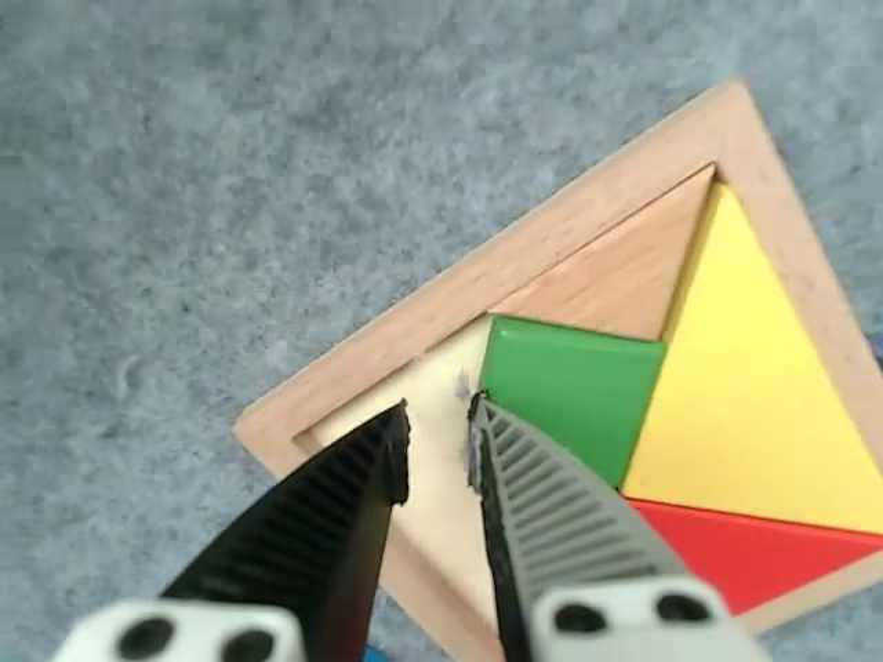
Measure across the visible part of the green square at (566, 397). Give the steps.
True size ~ 3.4 cm
Edge pixels: (481, 379), (644, 415)
Size in the image = sqrt((644 - 481)**2 + (415 - 379)**2) = 167 px
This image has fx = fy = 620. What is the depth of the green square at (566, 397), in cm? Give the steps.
Distance = focal length * true size / size in the image = 620 * 3.4 / 167 = 12.6 cm
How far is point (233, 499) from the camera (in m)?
0.156
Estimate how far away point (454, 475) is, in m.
0.147
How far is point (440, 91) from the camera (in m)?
0.115
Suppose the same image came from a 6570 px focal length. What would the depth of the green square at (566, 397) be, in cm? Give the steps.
Distance = focal length * true size / size in the image = 6570 * 3.4 / 167 = 133.8 cm
